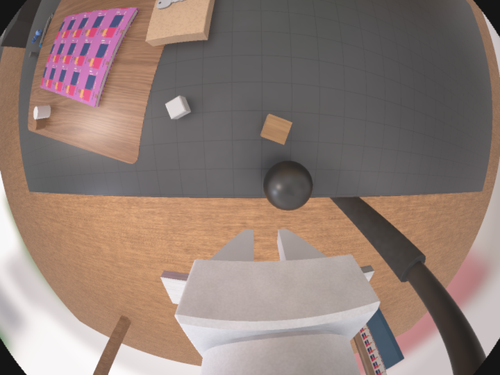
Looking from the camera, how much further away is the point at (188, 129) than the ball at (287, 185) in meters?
0.034
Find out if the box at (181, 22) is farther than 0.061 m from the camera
yes
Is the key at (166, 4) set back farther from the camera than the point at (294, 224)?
no
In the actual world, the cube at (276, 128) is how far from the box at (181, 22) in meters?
0.176
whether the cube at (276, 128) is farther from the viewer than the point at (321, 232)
no
